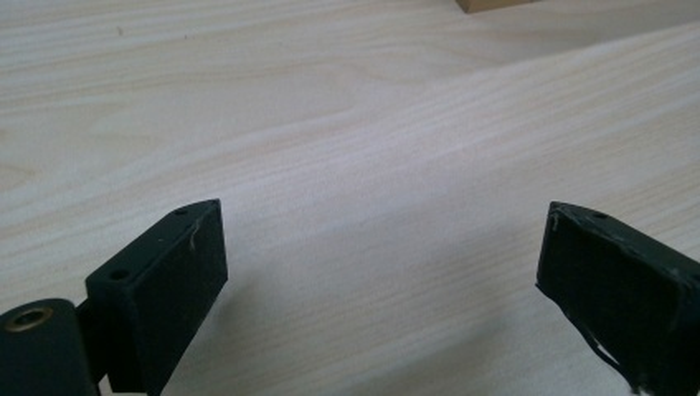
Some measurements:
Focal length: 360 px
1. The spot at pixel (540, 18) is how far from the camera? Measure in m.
0.17 metres
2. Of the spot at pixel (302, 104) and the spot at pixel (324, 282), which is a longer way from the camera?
the spot at pixel (302, 104)
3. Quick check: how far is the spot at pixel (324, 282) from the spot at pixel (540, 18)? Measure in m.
0.16 metres
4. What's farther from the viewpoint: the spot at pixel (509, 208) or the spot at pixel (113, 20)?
the spot at pixel (113, 20)
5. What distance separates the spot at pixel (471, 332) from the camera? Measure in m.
0.10 metres
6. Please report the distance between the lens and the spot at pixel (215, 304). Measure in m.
0.10 metres
